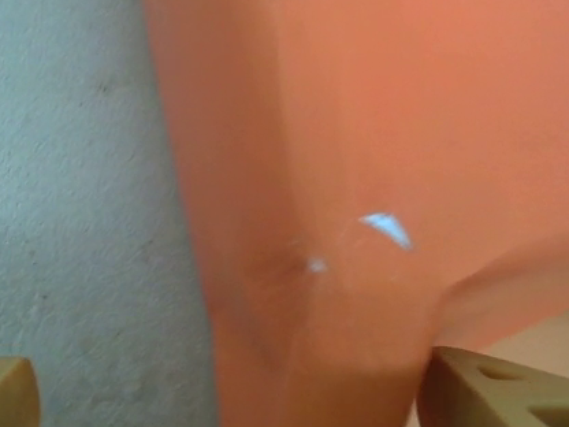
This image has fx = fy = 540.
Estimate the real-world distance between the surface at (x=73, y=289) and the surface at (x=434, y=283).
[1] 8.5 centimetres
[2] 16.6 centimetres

1

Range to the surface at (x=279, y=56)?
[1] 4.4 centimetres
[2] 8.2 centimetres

2

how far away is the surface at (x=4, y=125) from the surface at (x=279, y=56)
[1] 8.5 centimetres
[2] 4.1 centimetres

1

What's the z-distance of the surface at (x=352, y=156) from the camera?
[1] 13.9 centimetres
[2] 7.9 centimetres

2

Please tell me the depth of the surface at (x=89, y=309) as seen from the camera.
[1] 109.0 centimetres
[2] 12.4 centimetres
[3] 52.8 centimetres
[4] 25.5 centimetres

2

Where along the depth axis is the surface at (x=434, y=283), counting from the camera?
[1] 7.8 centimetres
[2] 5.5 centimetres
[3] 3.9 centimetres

1

